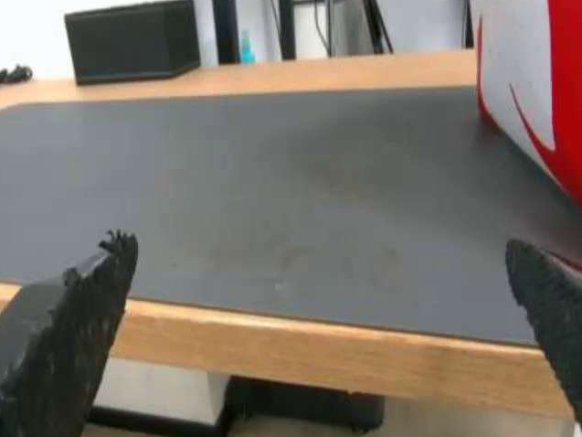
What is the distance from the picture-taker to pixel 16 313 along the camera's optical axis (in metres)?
0.091

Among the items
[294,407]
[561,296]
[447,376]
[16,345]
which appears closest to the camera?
[16,345]

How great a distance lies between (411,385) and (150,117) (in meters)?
0.447

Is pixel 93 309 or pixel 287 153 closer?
pixel 93 309

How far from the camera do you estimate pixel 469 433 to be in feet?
3.731

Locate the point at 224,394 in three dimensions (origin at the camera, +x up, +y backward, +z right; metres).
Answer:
(-0.364, -1.212, -0.183)

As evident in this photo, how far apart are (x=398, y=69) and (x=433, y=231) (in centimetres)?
41.8

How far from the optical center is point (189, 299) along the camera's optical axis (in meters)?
0.240

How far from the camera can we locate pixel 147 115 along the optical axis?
57.3cm

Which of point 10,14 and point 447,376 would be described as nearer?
point 447,376

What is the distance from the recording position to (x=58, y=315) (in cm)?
9.0

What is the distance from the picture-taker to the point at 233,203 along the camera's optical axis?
321mm

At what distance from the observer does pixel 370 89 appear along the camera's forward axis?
561mm

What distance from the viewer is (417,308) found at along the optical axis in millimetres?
215

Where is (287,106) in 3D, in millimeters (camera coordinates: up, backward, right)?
(98, -531, -4)

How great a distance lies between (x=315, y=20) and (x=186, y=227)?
1.810m

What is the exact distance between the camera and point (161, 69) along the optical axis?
2.620ft

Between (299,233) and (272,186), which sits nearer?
(299,233)

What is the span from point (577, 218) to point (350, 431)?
1.012 metres

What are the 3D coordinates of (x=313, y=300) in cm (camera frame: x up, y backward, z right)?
(-3.1, -22.8, 1.2)

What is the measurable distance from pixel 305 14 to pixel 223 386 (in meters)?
1.297

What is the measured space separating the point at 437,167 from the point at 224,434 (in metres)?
1.021

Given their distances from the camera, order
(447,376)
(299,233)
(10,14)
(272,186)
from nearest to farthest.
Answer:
(447,376) < (299,233) < (272,186) < (10,14)
